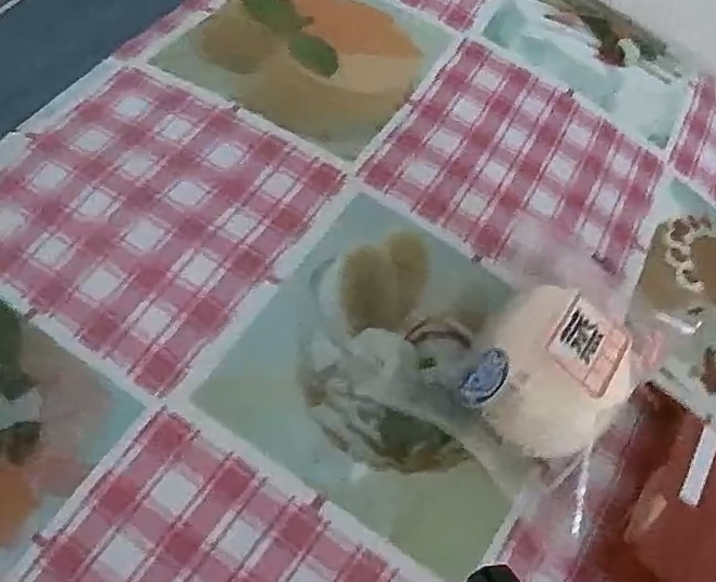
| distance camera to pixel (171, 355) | 223 mm |
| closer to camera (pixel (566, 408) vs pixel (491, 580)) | pixel (491, 580) |
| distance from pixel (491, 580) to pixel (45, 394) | 168 mm |
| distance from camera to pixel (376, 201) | 275 mm |
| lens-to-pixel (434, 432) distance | 229 mm |
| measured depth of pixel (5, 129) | 263 mm |
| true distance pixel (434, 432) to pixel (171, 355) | 96 mm |
